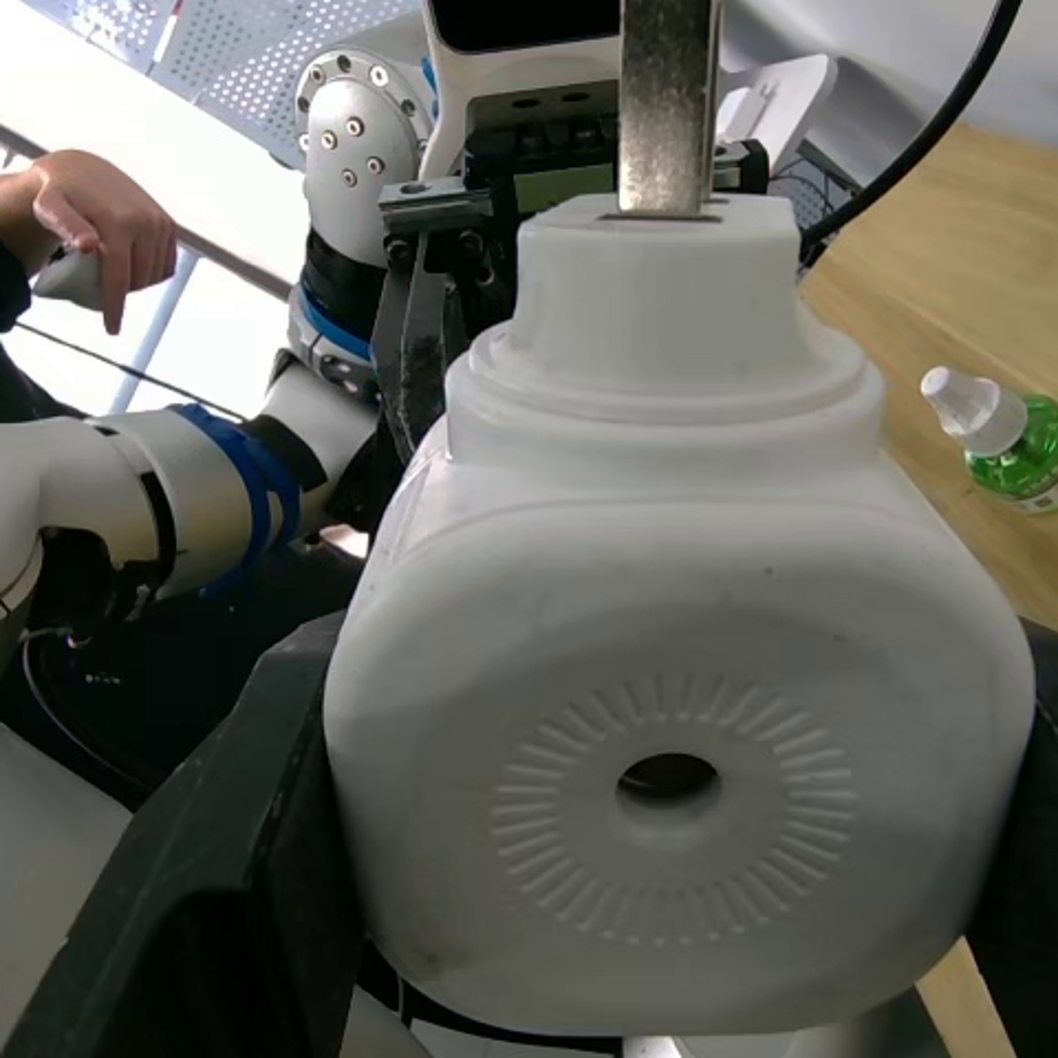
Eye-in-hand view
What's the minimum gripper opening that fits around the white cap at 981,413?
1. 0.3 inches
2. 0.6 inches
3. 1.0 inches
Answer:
3
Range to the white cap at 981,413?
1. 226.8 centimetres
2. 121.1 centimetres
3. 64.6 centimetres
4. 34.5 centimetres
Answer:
4
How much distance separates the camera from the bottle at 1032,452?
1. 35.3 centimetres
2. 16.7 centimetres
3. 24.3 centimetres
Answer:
1
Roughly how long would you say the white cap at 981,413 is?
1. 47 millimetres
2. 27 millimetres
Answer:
1
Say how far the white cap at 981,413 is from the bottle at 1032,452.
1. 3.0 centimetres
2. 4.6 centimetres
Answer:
1
